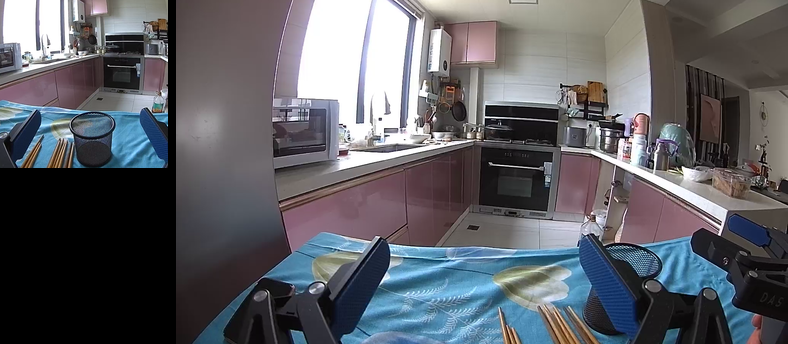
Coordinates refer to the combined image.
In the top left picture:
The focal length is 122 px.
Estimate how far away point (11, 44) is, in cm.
87.0
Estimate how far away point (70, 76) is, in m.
1.54
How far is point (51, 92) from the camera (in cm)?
120.6
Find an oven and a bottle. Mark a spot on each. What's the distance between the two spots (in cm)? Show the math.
Oven: at (121, 72), depth: about 236.6 cm
Bottle: at (157, 105), depth: about 150.1 cm
Offset across the image: about 58.3 cm
Depth offset = 236.6 - 150.1 = 86.5 cm
Total distance = sqrt(offset across the image^2 + depth offset^2) = sqrt(58.3^2 + 86.5^2) = 104.3 cm
